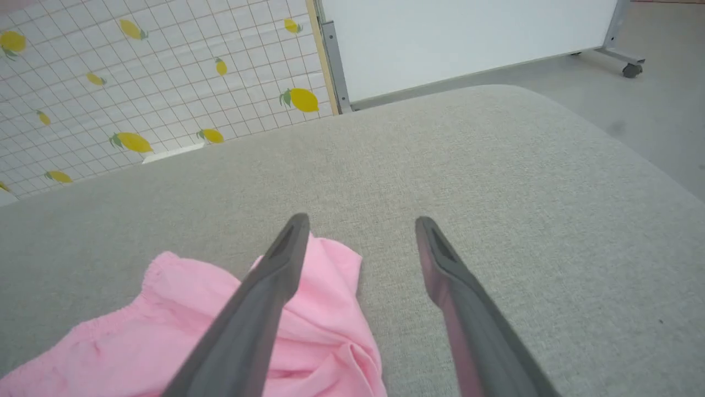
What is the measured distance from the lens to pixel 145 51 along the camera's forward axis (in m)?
0.672

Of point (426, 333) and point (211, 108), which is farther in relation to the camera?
point (211, 108)

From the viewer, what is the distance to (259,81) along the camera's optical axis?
0.760 m

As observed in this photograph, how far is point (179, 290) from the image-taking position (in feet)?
0.599

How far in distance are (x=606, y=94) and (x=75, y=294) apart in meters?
1.346

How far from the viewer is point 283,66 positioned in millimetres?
741

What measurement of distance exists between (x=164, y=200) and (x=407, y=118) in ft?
1.051

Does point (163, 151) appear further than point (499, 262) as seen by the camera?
Yes

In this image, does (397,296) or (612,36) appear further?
(612,36)

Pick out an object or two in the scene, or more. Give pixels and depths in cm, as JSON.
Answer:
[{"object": "garment", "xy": [308, 320], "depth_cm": 16.7}]

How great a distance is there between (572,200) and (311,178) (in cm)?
24.9

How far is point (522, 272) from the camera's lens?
0.197 m

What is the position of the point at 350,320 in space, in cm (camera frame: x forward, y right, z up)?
(16.3, 0.0, -7.4)

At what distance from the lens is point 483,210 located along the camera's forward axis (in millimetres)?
238

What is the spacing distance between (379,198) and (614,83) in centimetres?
117.2

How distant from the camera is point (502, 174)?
0.869ft

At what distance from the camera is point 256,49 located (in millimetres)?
707

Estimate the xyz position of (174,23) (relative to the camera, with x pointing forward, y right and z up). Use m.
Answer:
(0.644, -0.427, 0.424)
